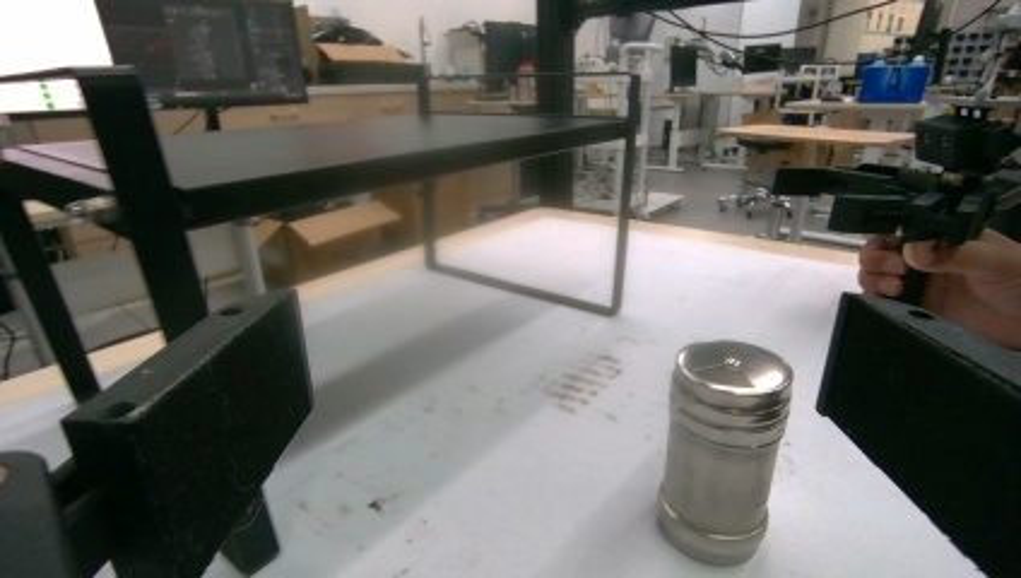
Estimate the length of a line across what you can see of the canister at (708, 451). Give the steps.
Physical span ≈ 3.6 cm
Edge pixels: (668, 447), (773, 458)
Apparent span = √((773 - 668)² + (458 - 447)²) = 106 px
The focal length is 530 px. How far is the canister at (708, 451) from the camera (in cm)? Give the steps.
Distance from the camera = focal length · physical span / apparent span = 530 · 3.6 / 106 = 18.0 cm
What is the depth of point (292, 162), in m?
0.205
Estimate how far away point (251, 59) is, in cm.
156.1
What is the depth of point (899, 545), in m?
0.209
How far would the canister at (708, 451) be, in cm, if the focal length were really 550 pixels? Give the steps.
Distance from the camera = focal length · physical span / apparent span = 550 · 3.6 / 106 = 18.7 cm
